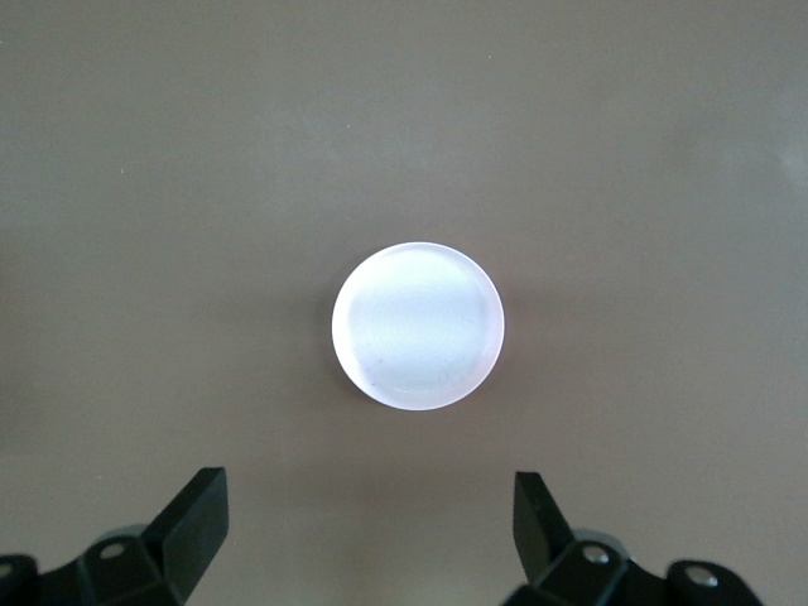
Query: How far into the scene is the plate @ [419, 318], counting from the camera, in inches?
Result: around 21.1 in
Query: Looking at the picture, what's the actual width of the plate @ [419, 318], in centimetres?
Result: around 18.5 cm
